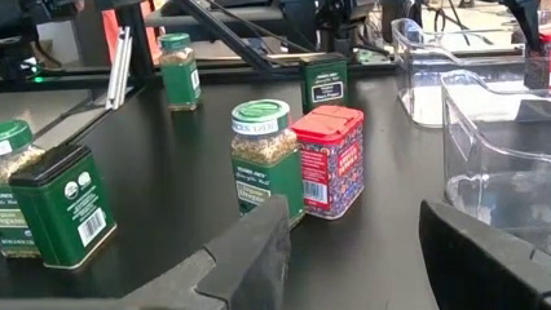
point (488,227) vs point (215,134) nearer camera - point (488,227)
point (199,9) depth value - 742mm
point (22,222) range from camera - 354mm
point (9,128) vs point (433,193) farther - point (433,193)
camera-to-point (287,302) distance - 302mm
